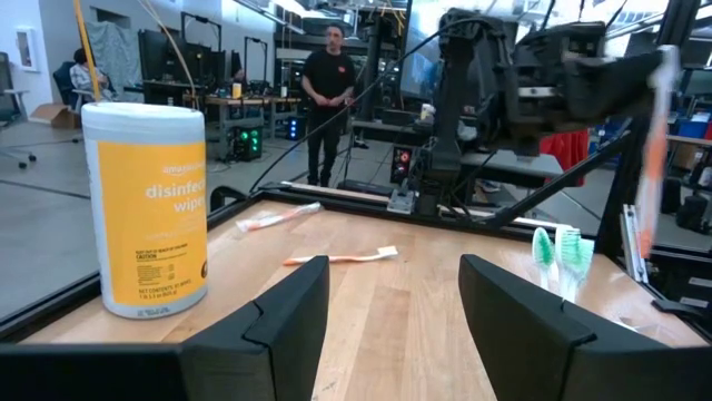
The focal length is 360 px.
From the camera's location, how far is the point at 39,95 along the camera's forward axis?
5042mm

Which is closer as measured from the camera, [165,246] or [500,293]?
[500,293]

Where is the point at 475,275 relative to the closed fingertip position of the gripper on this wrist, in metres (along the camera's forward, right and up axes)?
(-0.017, 0.020, 0.001)

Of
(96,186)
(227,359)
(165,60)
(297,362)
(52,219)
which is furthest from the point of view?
(165,60)

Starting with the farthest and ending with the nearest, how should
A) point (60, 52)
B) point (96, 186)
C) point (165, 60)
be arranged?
point (60, 52) > point (165, 60) > point (96, 186)

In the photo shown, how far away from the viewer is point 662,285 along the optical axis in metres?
0.70

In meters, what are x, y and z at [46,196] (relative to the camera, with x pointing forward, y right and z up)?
(2.949, -2.590, 0.062)

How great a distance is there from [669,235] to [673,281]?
371.6 centimetres

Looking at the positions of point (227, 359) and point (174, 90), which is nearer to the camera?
point (227, 359)

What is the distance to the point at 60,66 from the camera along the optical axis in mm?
5007

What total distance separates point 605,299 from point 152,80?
467.2 centimetres

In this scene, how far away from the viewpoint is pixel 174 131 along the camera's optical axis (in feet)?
1.10

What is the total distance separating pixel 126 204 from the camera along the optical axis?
0.33 meters

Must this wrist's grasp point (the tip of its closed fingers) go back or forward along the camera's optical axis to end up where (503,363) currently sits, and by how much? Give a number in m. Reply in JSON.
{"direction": "back", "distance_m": 0.030}

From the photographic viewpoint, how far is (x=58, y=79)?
4856mm

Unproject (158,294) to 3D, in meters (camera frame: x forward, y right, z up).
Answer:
(0.369, -0.207, -0.093)

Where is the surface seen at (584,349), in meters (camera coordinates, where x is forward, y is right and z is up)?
(0.056, 0.035, -0.023)

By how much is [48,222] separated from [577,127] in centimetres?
321.9

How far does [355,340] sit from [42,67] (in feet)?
21.89

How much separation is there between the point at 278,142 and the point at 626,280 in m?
5.76

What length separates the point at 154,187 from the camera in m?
0.34

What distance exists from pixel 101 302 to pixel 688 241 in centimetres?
457.8

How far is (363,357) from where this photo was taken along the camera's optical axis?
1.188 feet

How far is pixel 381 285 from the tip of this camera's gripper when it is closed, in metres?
0.41

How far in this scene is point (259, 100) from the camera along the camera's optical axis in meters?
5.22

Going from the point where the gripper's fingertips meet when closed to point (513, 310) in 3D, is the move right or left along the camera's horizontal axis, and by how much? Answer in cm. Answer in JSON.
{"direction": "right", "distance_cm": 2.2}

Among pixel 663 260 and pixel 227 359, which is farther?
pixel 663 260
